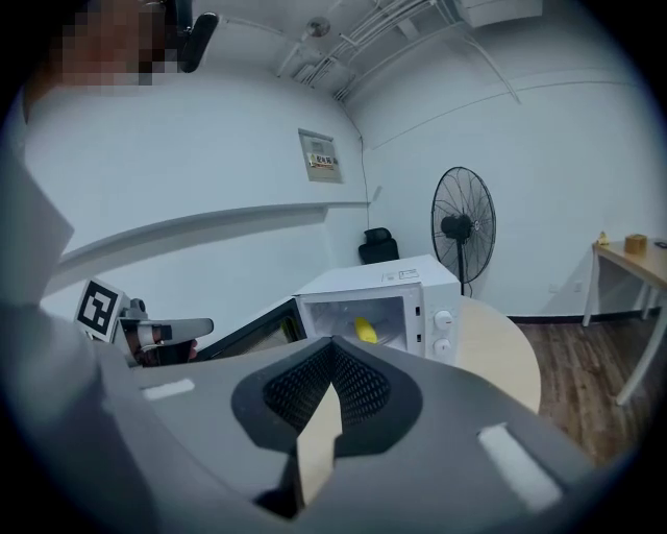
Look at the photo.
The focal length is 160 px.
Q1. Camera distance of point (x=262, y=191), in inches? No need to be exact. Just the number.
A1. 39

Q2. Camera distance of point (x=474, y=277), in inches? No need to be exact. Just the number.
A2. 36

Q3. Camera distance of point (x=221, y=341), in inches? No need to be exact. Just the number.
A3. 10

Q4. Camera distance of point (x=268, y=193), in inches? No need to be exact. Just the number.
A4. 41

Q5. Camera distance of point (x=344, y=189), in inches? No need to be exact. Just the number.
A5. 60

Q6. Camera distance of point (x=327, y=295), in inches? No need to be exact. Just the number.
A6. 16

